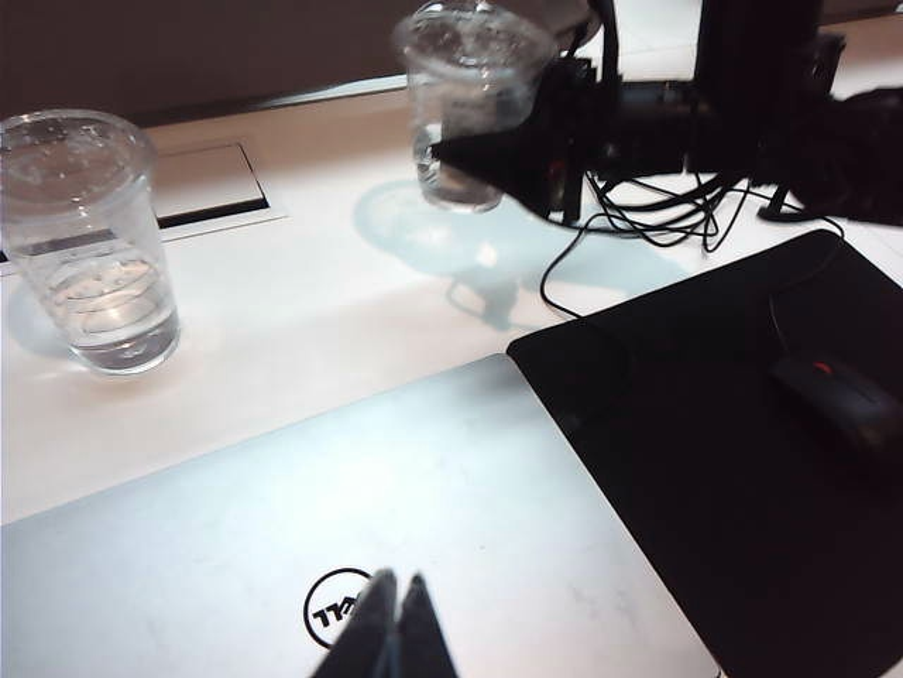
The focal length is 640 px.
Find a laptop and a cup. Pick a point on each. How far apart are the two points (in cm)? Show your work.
Laptop: pixel (223, 564), depth ≈ 33.7 cm
Cup: pixel (79, 229), depth ≈ 32.2 cm
Difference across the image ≈ 18.5 cm
Depth difference = 33.7 − 32.2 = 1.5 cm
Straight-line distance = √(difference across the image² + depth difference²) = √(18.5² + 1.5²) = 18.6 cm
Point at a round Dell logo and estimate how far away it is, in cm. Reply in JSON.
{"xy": [330, 599], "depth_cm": 33.2}
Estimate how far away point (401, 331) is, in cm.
47.6
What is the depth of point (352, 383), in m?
0.44
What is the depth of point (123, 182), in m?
0.33
